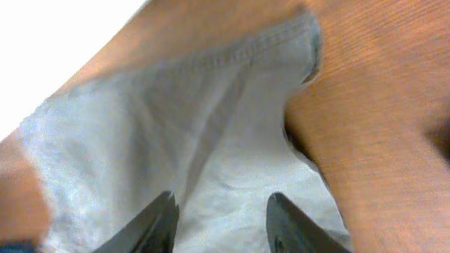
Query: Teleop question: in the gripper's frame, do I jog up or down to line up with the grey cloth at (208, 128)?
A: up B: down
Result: B: down
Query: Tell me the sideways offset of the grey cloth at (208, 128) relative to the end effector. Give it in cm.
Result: Left by 1.2 centimeters
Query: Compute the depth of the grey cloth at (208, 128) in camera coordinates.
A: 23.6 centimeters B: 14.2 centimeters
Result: A: 23.6 centimeters
